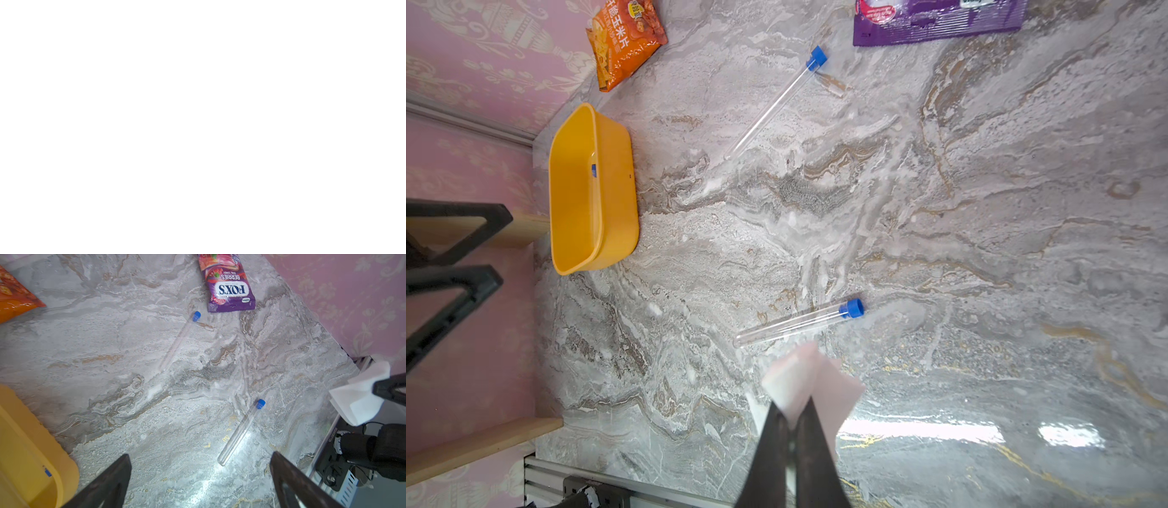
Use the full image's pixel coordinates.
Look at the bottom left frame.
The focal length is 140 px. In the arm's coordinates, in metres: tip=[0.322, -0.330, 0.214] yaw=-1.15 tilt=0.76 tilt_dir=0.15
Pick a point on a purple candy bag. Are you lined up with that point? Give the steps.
Purple candy bag: at (228, 287)
Spot straight below the gripper: (176, 432)
Error right in the picture ≈ 0.111 m
Error up in the picture ≈ 0.316 m
Picture right, in the arm's axes = (cos(yaw), sin(yaw)) = (cos(-1.15), sin(-1.15)) = (0.408, -0.913)
Picture up, in the arm's axes = (-sin(yaw), cos(yaw)) = (0.913, 0.408)
Move = error right × picture right + error up × picture up = 0.111 × (0.408, -0.913) + 0.316 × (0.913, 0.408) = (0.334, 0.028) m
Goal = tip + move = (0.322, -0.330) + (0.334, 0.028) = (0.656, -0.302) m
Length of the move = √(0.334² + 0.028²) = 0.335 m
Lined up (within 0.02 m)? 0.335 ≥ 0.02, so no
